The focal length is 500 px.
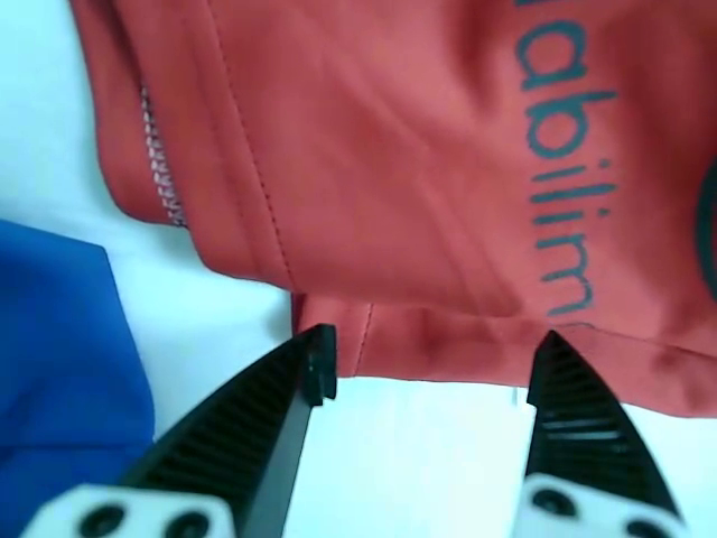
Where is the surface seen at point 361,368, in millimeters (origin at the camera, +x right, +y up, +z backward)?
(1, -29, -148)

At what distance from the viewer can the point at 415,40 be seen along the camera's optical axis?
0.363 feet

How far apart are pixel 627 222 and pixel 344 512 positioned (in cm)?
13.0

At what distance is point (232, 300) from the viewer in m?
0.140

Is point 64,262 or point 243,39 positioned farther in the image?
point 64,262

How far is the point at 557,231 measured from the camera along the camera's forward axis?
0.429 feet

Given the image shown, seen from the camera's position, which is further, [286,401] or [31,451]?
[31,451]

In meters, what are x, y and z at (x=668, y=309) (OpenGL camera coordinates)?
(0.084, -0.011, -0.138)

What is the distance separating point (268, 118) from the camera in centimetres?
11.3

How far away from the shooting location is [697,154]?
0.121 metres

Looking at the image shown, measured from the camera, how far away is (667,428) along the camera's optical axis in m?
0.164

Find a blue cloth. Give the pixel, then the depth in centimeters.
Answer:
(56, 359), 13.5 centimeters

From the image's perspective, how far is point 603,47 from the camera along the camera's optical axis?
0.370ft

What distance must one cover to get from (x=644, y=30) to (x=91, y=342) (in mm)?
154

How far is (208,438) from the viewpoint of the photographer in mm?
89

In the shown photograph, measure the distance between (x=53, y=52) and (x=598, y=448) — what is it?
13.6 centimetres

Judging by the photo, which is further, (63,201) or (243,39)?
(63,201)

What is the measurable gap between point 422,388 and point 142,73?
4.41 inches
